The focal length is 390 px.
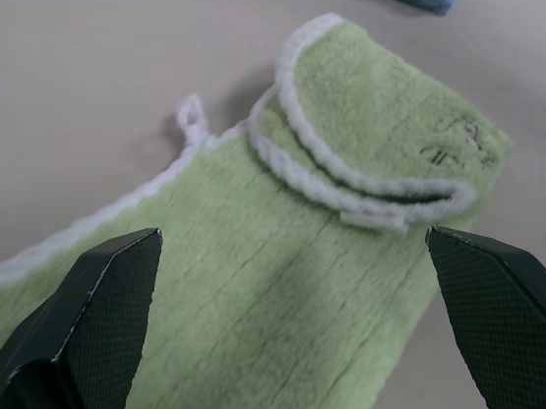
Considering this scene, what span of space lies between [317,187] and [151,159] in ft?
0.24

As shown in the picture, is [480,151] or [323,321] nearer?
[323,321]

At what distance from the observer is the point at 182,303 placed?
5.00 inches

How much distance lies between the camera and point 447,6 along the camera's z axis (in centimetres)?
34.9

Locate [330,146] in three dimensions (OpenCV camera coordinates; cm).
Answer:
(2.4, -2.4, 16.3)

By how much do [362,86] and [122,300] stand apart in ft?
0.49

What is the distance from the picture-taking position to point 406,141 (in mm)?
175

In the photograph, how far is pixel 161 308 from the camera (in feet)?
0.41

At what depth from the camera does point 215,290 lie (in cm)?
13.2

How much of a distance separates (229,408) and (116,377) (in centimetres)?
5.1

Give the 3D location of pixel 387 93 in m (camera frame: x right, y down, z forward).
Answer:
(0.055, -0.053, 0.188)

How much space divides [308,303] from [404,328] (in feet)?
0.12

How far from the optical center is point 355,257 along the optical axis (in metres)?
0.15

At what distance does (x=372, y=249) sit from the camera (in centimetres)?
15.2

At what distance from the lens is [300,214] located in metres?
0.16

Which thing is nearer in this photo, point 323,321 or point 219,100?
point 323,321

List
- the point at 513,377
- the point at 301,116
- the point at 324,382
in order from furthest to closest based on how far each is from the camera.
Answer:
1. the point at 301,116
2. the point at 324,382
3. the point at 513,377

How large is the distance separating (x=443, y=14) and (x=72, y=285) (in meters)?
0.39

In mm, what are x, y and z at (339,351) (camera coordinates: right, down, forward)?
(22, 49, 128)

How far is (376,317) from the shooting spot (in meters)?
0.14

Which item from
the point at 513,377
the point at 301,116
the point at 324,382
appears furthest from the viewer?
the point at 301,116
